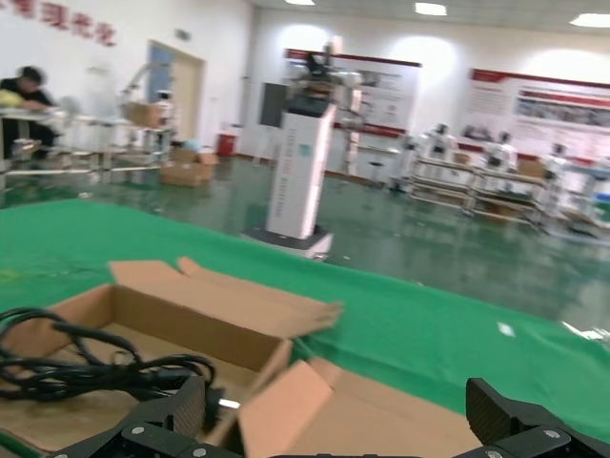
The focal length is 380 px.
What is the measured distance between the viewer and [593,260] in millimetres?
4357

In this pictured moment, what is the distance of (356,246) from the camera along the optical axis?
11.698 ft

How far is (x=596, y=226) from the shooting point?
5.192 m

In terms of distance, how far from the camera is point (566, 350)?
23.14 inches

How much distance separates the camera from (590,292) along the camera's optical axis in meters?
3.398

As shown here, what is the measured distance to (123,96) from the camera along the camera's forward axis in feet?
17.094

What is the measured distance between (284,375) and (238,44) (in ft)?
24.616

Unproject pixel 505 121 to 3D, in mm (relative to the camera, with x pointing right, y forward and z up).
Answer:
(3157, 5890, 1742)

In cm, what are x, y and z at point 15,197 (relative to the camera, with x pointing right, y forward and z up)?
(-286.5, 362.9, 33.6)

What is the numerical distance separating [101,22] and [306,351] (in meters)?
5.709

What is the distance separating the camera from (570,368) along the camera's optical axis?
539 millimetres

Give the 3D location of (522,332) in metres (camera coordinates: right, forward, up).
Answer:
(0.363, 0.623, -0.171)

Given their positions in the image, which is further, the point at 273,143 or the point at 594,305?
the point at 273,143

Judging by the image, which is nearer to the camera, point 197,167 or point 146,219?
point 146,219

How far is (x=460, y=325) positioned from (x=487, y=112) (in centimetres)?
627.3

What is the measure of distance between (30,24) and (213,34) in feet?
9.596

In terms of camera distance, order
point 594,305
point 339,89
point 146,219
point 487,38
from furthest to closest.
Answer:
point 487,38
point 594,305
point 339,89
point 146,219

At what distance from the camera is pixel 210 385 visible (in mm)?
368

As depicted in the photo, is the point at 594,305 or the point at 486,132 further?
the point at 486,132

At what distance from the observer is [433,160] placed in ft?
19.004

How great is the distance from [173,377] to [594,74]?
7196mm

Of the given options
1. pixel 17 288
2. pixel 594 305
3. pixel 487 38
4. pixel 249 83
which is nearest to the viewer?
pixel 17 288

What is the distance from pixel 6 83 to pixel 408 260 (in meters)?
4.552
